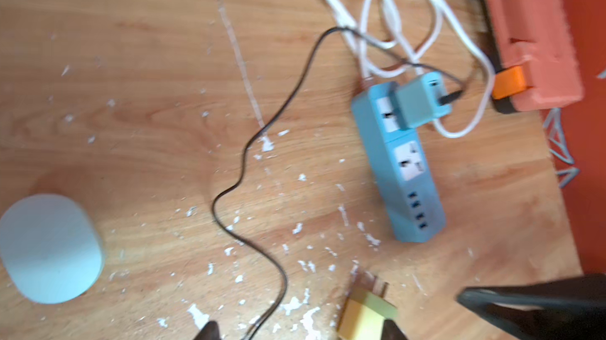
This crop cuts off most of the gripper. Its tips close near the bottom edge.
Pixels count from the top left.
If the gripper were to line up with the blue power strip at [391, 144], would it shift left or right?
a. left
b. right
b
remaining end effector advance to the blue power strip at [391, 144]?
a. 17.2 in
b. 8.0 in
b
